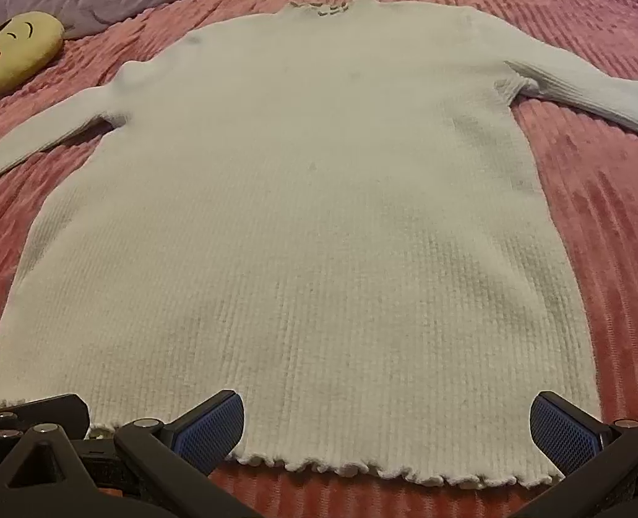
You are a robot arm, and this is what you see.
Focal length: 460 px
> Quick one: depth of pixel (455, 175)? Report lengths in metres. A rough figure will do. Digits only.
0.29
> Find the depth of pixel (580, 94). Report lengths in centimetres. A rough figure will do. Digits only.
33
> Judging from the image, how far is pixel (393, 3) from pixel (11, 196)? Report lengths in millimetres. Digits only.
487
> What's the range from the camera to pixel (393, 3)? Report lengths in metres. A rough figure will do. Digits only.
0.50
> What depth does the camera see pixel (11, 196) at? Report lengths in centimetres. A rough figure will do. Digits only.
40
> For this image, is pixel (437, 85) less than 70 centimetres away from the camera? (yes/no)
Yes.
